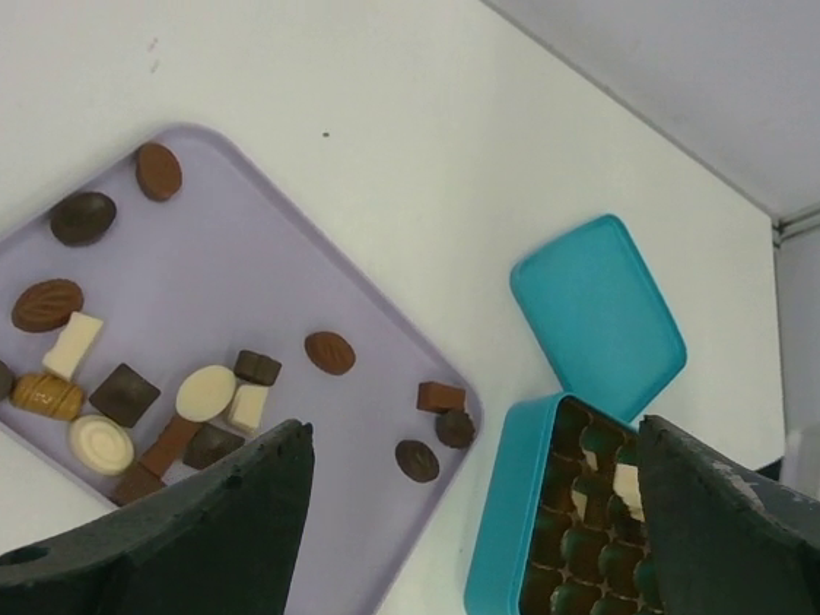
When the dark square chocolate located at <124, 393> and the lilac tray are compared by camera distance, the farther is the lilac tray.
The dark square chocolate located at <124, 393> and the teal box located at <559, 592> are 31.6cm apart.
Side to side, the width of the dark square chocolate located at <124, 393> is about 2.6cm.
